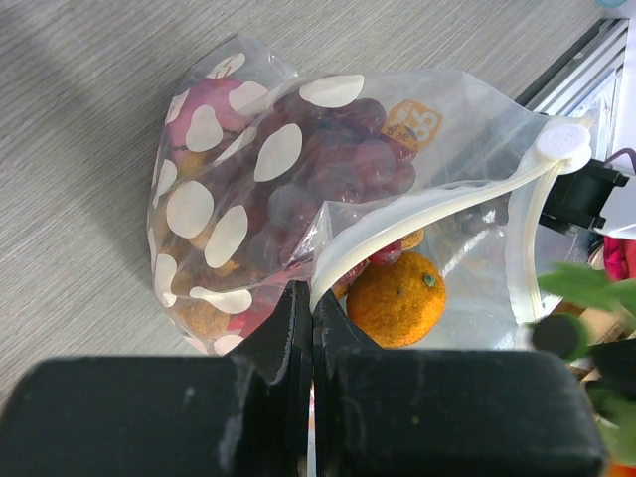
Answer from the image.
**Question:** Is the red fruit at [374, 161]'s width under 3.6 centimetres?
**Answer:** Yes

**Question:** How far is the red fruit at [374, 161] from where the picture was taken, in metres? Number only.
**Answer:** 0.153

